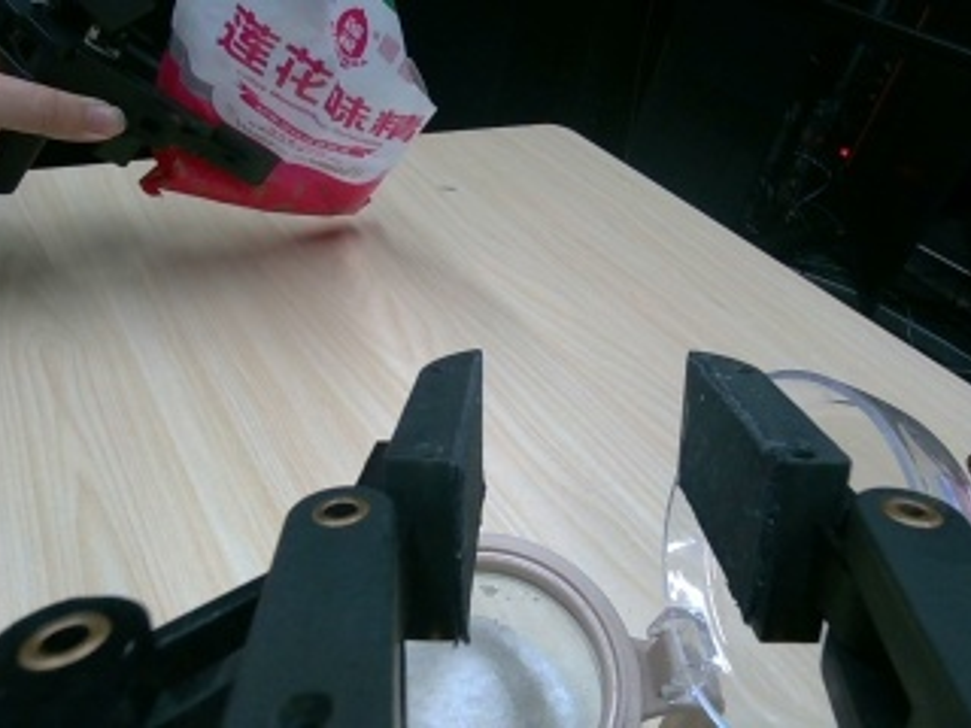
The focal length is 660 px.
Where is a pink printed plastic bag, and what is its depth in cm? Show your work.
Position in the image: (289, 68)
Edge pixels: (189, 107), (432, 107)
Apparent size = 432 - 189 = 243 px
True size: about 13.2 cm
Distance from the camera = focal length * true size / apparent size = 660 * 13.2 / 243 = 35.9 cm
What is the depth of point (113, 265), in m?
0.406
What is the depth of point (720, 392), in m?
0.089
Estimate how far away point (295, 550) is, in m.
0.063
